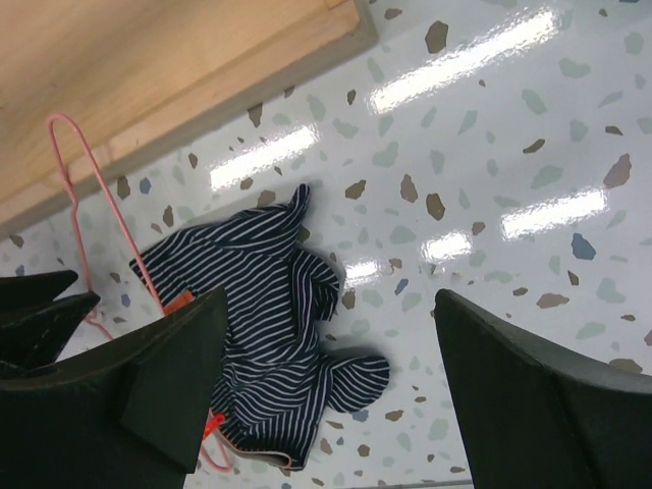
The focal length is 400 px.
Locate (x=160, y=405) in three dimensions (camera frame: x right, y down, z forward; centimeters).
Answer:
(-4.0, 3.5, 9.1)

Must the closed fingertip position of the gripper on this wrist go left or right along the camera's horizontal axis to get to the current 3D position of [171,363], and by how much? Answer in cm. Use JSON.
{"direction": "left", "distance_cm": 3.8}

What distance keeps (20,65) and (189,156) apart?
0.18 m

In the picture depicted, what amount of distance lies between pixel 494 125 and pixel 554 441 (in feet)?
0.78

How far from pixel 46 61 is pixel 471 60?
1.151 ft

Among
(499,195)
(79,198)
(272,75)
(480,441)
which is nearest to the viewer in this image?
(480,441)

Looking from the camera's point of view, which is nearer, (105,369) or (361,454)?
(105,369)

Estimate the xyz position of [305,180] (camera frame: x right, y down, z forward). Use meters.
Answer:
(-0.023, -0.055, 0.316)

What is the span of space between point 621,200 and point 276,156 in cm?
24.3

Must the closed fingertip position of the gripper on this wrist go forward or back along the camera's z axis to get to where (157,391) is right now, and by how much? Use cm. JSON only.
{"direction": "back", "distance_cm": 6.1}

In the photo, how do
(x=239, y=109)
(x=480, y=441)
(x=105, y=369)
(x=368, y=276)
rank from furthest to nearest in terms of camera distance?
1. (x=368, y=276)
2. (x=239, y=109)
3. (x=480, y=441)
4. (x=105, y=369)

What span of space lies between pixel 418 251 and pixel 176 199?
0.22 meters

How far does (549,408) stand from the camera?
6.9cm

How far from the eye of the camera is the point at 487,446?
0.10m

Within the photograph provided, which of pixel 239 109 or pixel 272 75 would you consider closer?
pixel 272 75

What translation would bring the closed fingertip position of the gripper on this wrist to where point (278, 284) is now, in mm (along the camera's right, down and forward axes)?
(-42, 9, 166)

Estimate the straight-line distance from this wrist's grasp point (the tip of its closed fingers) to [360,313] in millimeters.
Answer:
196

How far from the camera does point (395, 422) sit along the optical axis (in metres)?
0.37

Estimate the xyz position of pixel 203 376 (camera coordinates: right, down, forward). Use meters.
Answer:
(-0.039, 0.038, 0.119)

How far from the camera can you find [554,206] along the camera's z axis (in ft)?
0.89

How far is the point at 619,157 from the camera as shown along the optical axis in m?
0.25

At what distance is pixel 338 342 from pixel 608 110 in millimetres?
261

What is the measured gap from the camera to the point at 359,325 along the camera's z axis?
345mm

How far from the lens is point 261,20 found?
11.04 inches

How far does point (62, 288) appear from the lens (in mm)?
381

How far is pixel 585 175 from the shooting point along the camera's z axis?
0.26 m

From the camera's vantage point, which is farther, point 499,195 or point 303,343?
point 303,343
